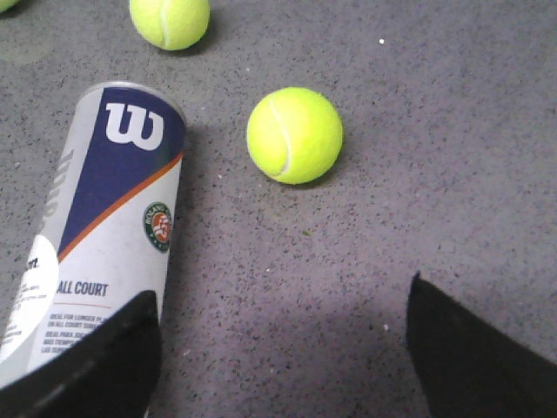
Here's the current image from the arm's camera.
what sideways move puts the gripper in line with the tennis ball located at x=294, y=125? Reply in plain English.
Taken left-right from the claw, the tennis ball located at x=294, y=125 is located 1.0 cm to the right.
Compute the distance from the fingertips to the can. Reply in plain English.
Straight-line range from the fingertips to the can: 13.3 cm.
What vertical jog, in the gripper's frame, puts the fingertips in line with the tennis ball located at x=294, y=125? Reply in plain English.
In end-effector coordinates, the vertical delta from the gripper's pointing axis to the tennis ball located at x=294, y=125 is 2.1 cm up.
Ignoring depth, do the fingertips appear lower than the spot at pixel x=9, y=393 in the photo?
No.
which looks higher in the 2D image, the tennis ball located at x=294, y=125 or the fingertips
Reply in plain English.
In the 2D image, the tennis ball located at x=294, y=125 appears higher than the fingertips.
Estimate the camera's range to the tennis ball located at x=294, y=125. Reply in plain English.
The camera's distance to the tennis ball located at x=294, y=125 comes out to 26.5 cm.
